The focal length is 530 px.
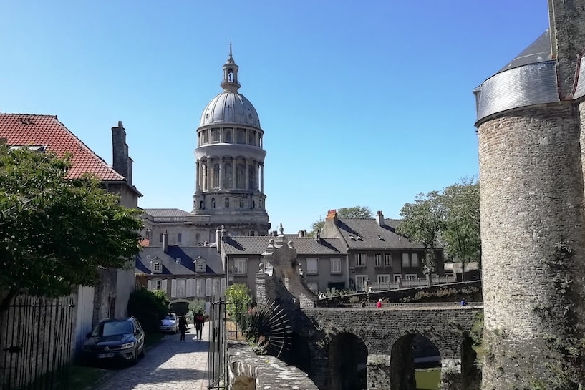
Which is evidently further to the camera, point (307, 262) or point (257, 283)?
point (307, 262)

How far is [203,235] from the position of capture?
231 feet

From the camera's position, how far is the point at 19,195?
9137 mm

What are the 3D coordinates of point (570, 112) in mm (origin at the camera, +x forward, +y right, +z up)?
(15453, 8180, 2423)

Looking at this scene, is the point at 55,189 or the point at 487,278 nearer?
the point at 55,189

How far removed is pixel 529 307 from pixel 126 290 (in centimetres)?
1714

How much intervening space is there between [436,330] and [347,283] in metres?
21.5

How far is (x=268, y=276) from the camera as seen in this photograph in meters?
25.4

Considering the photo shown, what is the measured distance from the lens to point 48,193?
30.7ft

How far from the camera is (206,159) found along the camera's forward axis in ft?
234

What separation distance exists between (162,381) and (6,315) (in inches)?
153

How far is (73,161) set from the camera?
63.0ft

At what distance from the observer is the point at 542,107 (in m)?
15.7

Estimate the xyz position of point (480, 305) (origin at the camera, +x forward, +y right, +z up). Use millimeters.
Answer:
(21876, 7822, -4610)

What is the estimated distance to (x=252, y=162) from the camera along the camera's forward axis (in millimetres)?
72271

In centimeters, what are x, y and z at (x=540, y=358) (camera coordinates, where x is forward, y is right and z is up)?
(1518, 717, -473)

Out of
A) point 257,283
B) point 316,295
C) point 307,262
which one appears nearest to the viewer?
point 257,283

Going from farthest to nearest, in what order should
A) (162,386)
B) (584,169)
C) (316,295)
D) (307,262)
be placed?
(307,262) → (316,295) → (584,169) → (162,386)

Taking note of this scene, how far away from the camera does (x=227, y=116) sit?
71056mm

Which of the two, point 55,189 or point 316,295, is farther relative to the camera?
point 316,295

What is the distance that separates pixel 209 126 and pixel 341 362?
50183 mm

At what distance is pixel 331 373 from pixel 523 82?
15.4 meters

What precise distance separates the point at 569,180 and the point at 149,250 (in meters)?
36.1
